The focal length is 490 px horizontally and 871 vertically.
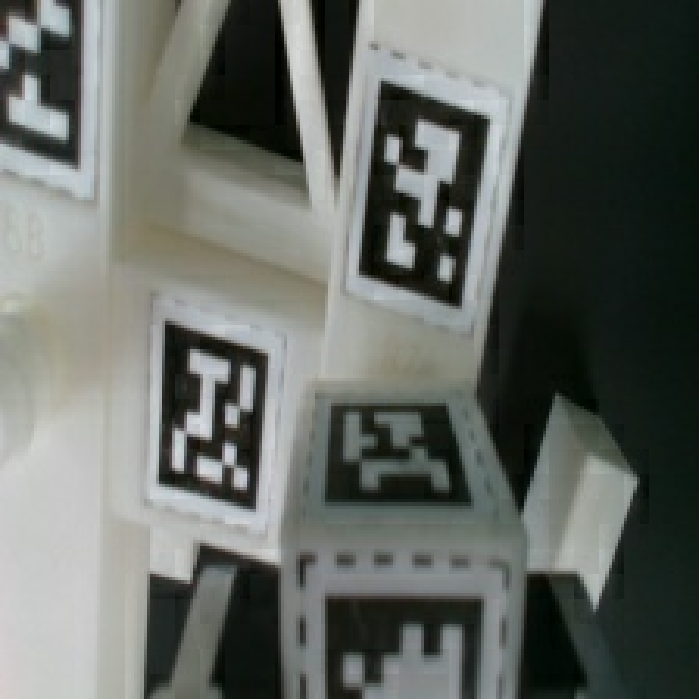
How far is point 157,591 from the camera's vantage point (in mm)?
219

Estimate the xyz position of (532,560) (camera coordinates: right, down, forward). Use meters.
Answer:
(0.071, 0.049, 0.197)

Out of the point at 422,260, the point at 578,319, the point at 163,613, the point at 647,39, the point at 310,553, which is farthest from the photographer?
the point at 163,613

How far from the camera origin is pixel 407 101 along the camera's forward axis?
0.092 meters

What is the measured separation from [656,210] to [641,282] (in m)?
0.016

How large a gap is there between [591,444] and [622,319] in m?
0.035

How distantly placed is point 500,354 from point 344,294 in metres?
0.117

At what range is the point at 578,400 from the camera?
202 mm

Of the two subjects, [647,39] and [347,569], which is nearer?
[347,569]

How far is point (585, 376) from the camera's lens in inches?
7.86

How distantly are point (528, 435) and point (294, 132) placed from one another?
4.60 inches

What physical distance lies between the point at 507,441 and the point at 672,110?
91 mm

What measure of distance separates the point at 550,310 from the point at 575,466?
3.6 cm

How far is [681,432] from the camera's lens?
8.06 inches

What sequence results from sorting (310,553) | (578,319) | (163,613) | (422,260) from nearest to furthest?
(310,553)
(422,260)
(578,319)
(163,613)

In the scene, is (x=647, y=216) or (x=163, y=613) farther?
(x=163, y=613)

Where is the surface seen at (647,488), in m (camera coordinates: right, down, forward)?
(0.124, 0.035, 0.210)

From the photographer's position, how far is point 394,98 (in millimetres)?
92

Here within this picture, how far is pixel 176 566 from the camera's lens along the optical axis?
0.587 ft

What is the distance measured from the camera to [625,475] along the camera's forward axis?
0.174 m

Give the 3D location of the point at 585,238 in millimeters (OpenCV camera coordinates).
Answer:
(88, -23, 188)

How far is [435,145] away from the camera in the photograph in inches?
3.65

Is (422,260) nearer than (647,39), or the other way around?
(422,260)
